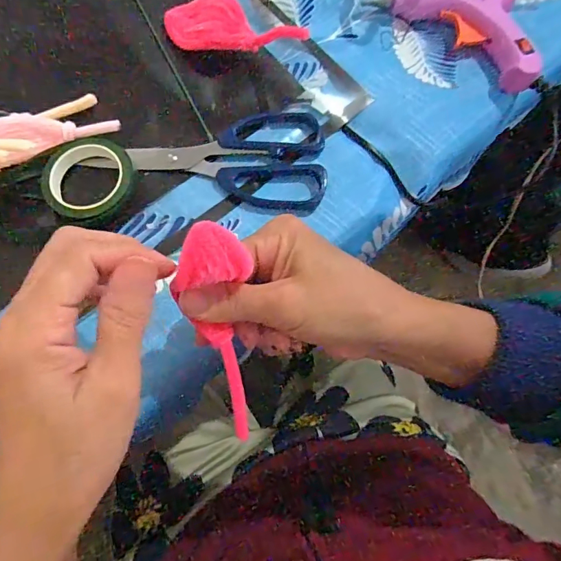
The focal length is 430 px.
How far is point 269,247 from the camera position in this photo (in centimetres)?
21.5

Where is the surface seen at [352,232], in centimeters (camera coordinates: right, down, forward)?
(5.0, -3.4, 29.9)

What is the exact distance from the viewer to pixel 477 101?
33.4 centimetres

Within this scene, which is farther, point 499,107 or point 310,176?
point 499,107

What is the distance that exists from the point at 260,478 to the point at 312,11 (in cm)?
43.6

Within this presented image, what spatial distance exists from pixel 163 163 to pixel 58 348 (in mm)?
175

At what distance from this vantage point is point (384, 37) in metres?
0.34

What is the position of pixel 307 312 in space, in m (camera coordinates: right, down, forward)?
(0.012, 0.014, 0.201)

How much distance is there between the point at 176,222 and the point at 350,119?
15.1cm

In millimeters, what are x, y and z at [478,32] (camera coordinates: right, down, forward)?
(156, -197, 336)

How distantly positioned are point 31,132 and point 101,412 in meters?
0.21

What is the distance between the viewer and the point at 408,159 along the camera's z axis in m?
0.32

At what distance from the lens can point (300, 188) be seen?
0.971ft

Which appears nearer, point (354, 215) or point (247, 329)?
point (247, 329)

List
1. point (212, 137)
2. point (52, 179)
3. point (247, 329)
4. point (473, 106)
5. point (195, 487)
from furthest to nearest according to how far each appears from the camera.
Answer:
point (195, 487) → point (473, 106) → point (212, 137) → point (52, 179) → point (247, 329)

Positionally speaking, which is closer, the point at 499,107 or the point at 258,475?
the point at 499,107

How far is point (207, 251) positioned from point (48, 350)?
0.07 m

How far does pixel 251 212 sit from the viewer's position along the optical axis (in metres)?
0.29

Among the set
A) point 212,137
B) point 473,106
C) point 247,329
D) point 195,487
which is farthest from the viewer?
point 195,487

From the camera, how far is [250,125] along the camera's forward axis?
0.30 meters

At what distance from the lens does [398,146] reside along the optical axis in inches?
12.46

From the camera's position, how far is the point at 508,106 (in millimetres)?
343

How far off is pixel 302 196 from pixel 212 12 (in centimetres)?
14.7
